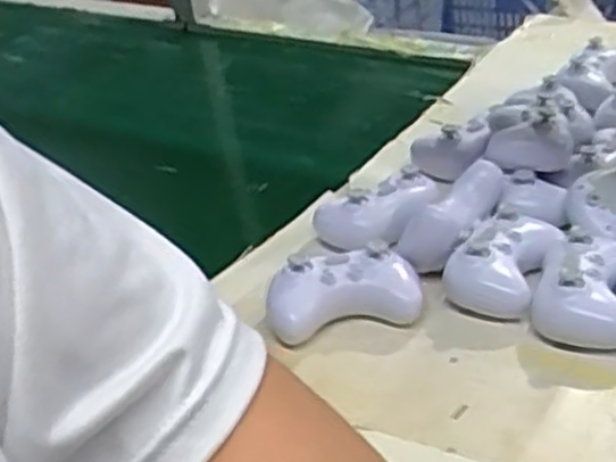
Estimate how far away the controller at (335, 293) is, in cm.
61.4
